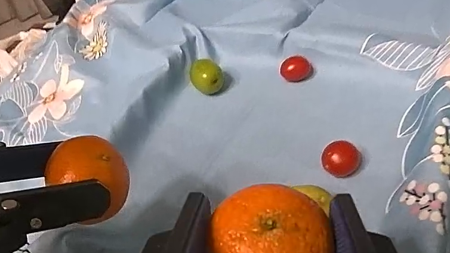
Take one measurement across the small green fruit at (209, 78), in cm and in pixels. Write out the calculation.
Physical size: about 3.9 cm
Edge pixels: (192, 64), (221, 88)
Size in the image = sqrt((221 - 192)^2 + (88 - 64)^2) = 38 px
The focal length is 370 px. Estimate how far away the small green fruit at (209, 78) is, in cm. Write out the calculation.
Distance from the camera = focal length * physical size / size in the image = 370 * 3.9 / 38 = 38.0 cm
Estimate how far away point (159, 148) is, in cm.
32.3
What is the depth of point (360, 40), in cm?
35.5
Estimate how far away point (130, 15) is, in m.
0.50
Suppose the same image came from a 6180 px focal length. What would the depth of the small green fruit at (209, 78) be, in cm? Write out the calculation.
Distance from the camera = focal length * physical size / size in the image = 6180 * 3.9 / 38 = 634.3 cm
